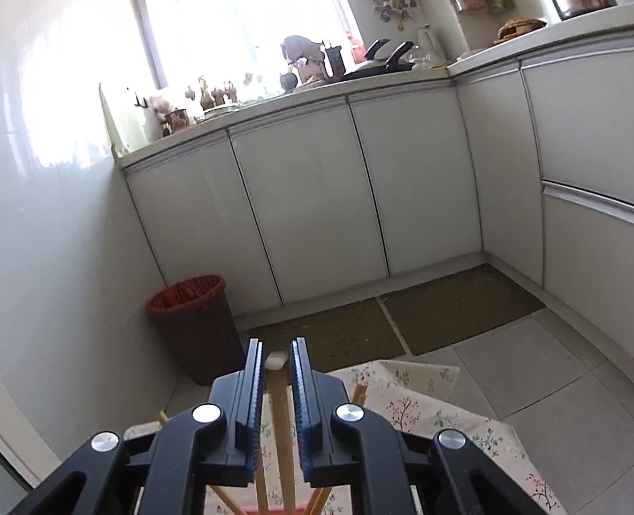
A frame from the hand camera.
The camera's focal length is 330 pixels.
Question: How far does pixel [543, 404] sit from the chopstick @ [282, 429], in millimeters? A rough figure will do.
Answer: 736

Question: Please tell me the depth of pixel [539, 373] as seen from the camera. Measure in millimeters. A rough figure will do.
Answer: 650

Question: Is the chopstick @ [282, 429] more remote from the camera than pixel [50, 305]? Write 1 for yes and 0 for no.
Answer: 0

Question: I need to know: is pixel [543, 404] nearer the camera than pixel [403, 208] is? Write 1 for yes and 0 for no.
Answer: 1

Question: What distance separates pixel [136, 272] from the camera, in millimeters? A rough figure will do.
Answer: 942

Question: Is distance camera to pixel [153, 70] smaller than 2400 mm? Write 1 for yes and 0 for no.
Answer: 1

